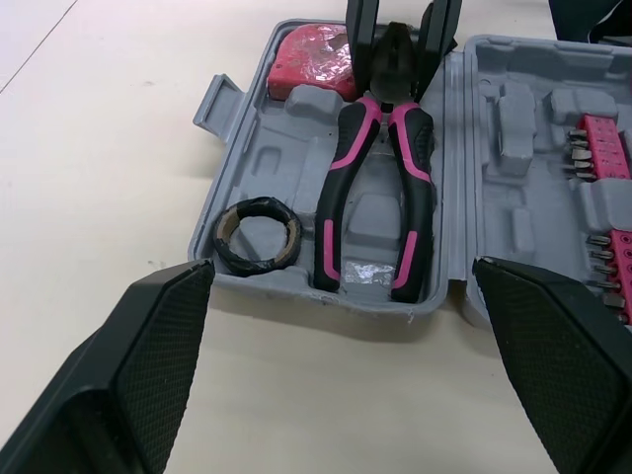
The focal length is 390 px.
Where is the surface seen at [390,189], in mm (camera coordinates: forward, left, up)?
(214, -45, 28)

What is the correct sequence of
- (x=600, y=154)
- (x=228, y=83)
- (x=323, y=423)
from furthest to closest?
(x=228, y=83) → (x=600, y=154) → (x=323, y=423)

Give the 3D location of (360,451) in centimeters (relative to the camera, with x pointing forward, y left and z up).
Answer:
(15.6, -2.1, -8.6)

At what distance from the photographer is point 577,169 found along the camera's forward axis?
0.207 metres

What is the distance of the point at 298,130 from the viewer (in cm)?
23.6

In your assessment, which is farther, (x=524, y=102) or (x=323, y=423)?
(x=524, y=102)

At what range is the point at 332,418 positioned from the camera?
0.163 m

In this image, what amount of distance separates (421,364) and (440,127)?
13.5cm

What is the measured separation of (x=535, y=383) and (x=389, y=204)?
0.461 ft

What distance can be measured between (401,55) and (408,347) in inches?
6.01

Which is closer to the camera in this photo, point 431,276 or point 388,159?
point 431,276

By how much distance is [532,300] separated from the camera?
0.076 m

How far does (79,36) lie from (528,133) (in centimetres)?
36.2

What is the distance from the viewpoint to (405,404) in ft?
0.538

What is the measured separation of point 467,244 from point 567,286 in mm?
114

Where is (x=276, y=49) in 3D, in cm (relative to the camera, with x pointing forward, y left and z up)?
(26.7, 2.2, 13.1)

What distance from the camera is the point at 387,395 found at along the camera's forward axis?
166 mm

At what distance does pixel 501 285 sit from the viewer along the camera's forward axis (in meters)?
0.089

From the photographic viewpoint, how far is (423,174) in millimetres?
190

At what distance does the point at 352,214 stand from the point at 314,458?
0.116 metres

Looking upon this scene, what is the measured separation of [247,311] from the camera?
0.191 m

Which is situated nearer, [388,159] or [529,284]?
[529,284]

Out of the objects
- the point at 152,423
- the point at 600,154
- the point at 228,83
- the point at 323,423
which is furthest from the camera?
the point at 228,83
